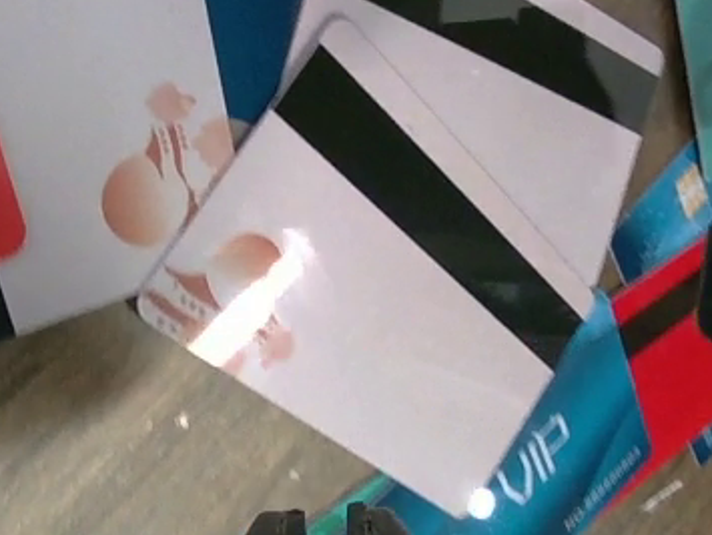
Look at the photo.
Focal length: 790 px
Measured from the camera, the white striped card near <366, 313> is 13.4 centimeters away.
The spot at pixel <241, 487> sits 12.8 centimeters from the camera.
The Euclidean distance from the white striped card near <366, 313> to the spot at pixel <241, 487> measures 3.5 centimeters.
